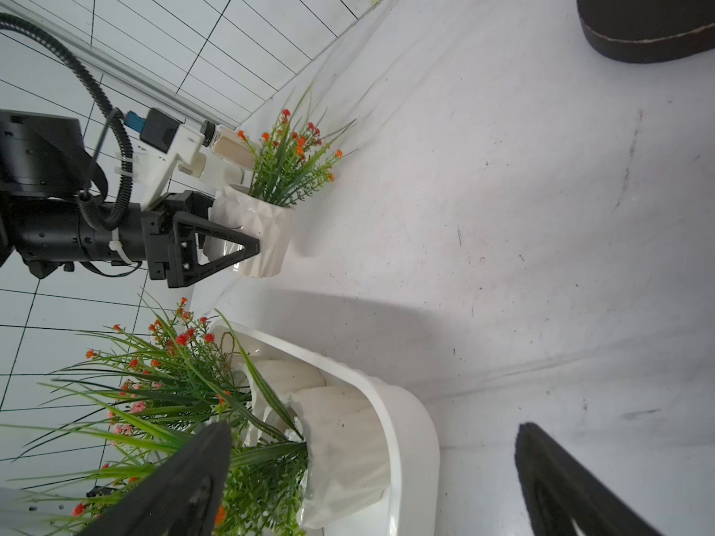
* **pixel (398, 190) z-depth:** 31cm.
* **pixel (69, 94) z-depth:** 67cm.
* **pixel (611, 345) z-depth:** 16cm.
